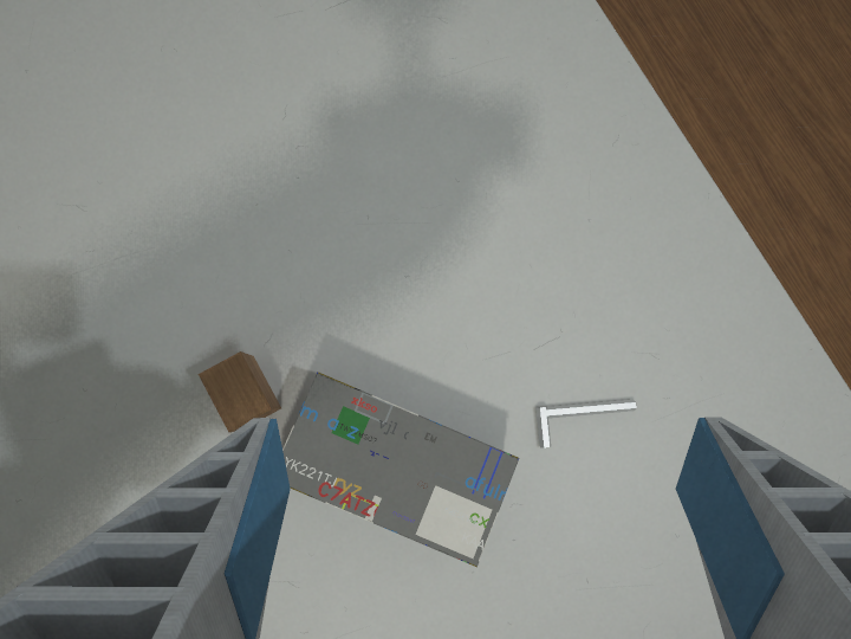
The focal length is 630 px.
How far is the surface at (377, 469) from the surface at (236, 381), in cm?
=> 9.9 centimeters
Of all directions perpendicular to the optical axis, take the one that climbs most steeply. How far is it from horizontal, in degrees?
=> 8 degrees
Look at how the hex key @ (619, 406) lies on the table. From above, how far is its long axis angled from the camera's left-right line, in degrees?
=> 5 degrees
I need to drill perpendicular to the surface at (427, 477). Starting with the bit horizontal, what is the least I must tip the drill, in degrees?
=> 90 degrees
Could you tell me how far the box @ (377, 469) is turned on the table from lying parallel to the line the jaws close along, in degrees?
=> 23 degrees
